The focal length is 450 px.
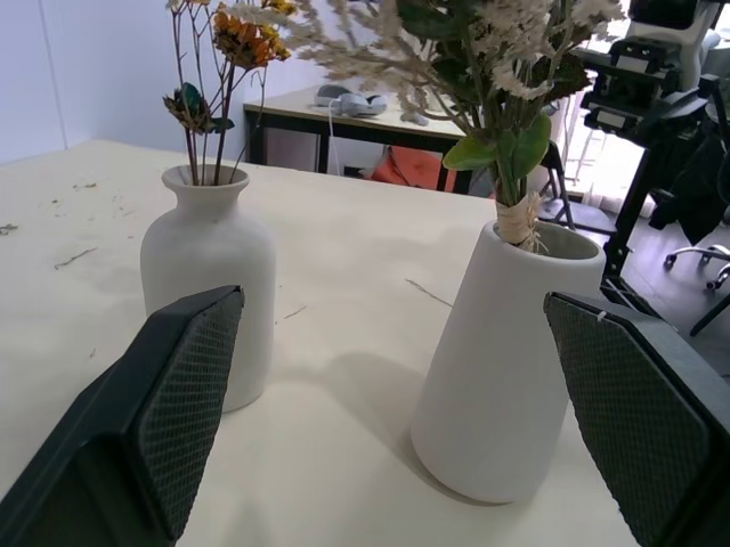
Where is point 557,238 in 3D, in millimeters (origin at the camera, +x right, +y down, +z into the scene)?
(96, -19, 224)

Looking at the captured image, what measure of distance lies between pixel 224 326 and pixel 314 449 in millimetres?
196

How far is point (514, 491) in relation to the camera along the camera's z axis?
22.6cm

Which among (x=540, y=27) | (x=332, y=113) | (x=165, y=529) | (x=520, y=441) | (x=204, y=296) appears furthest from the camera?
(x=332, y=113)

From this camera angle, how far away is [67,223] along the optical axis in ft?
1.673

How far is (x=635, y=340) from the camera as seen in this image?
72mm

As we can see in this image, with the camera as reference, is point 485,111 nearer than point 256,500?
Yes

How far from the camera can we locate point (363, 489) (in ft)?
0.802

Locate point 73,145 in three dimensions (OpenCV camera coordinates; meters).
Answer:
(-0.516, -0.234, 0.798)

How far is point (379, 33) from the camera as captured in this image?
0.151 m

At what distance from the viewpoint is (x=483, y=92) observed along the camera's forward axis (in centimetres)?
15.6

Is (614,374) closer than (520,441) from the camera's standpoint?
Yes

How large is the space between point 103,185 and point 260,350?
0.523m

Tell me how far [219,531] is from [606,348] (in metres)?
0.207

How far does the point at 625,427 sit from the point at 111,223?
22.33 inches

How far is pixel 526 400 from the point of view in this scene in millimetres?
204

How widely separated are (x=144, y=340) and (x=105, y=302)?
13.96 inches

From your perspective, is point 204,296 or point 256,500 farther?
point 256,500

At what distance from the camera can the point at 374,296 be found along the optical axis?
433 millimetres

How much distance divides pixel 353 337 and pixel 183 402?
0.302 m

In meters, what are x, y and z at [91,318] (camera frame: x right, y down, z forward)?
(-0.214, 0.033, 0.354)

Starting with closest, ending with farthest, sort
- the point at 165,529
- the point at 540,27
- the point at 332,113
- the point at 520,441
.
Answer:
the point at 165,529
the point at 540,27
the point at 520,441
the point at 332,113

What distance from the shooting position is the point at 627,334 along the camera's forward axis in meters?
0.073
